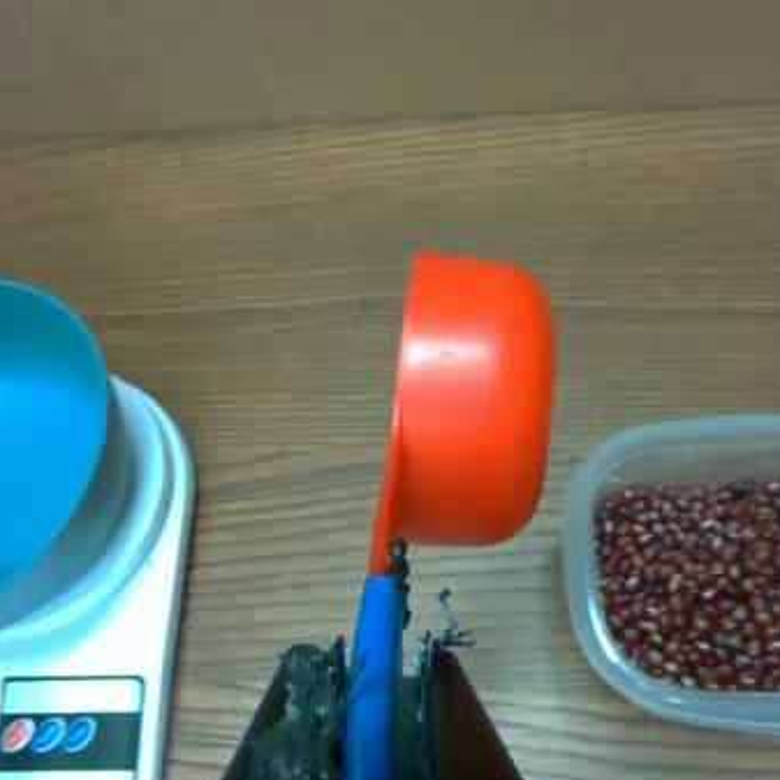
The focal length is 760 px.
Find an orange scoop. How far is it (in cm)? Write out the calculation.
Position in the image: (473, 401)
Edge pixels: (395, 412), (546, 433)
Span in the image = sqrt((546 - 395)^2 + (433 - 412)^2) = 152 px
True span: about 2.8 cm
Depth = focal length * true span / span in the image = 760 * 2.8 / 152 = 14.0 cm
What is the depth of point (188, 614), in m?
0.368
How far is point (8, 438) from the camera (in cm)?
37.8
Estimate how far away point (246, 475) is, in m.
0.401
